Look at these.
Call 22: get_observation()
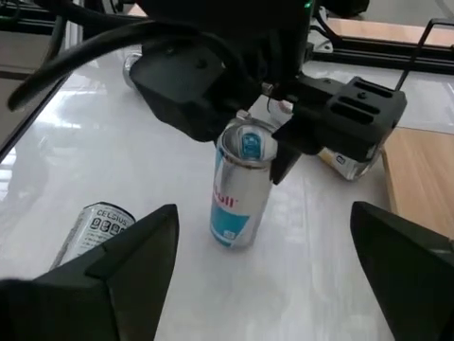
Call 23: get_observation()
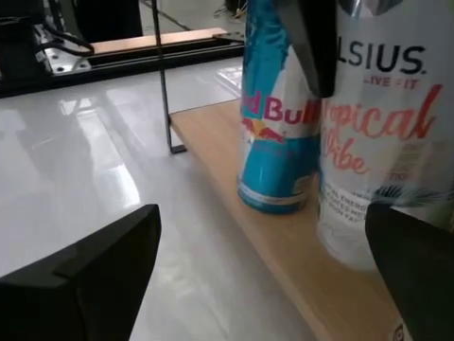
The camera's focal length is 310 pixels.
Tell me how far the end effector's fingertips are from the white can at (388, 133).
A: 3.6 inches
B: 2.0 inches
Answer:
B: 2.0 inches
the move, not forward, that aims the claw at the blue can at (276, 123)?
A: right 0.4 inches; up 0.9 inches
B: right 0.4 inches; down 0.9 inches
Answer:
A: right 0.4 inches; up 0.9 inches
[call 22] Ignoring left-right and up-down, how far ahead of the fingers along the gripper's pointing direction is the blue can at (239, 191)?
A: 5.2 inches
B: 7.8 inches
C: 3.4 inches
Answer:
A: 5.2 inches
